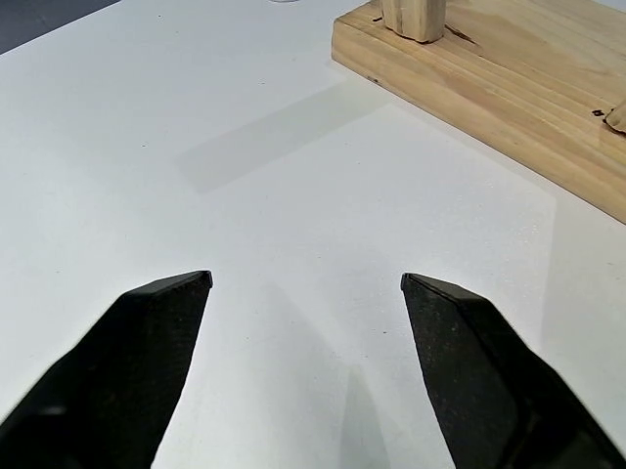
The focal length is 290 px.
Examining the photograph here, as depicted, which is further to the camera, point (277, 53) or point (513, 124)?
point (277, 53)

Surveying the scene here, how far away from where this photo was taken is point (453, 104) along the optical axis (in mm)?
183

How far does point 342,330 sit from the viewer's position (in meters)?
0.132

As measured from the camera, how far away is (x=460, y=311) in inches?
2.56

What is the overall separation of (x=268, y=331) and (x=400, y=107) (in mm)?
171

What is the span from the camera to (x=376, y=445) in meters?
0.111

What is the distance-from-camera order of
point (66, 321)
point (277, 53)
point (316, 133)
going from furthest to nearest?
point (277, 53) > point (316, 133) > point (66, 321)

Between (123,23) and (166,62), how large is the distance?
9.7 cm

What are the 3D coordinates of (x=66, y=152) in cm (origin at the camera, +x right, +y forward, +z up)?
(-16.9, 20.3, 7.0)

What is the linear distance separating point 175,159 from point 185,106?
2.09 inches

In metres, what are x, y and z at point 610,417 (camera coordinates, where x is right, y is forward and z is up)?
(0.112, 0.109, -0.061)

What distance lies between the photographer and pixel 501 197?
0.534 feet

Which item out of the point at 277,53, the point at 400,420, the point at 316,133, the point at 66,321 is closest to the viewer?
the point at 400,420

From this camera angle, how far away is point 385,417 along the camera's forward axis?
115 millimetres

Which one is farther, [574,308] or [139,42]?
[139,42]

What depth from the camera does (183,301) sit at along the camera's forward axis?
0.080 metres

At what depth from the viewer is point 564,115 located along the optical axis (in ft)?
0.513

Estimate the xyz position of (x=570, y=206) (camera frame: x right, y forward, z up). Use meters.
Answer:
(0.137, 0.158, 0.026)

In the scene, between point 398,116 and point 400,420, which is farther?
point 398,116

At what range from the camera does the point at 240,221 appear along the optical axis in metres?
0.166

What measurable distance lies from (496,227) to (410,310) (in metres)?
0.094

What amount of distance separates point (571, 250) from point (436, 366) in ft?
0.401

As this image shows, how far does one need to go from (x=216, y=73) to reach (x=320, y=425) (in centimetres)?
25.4
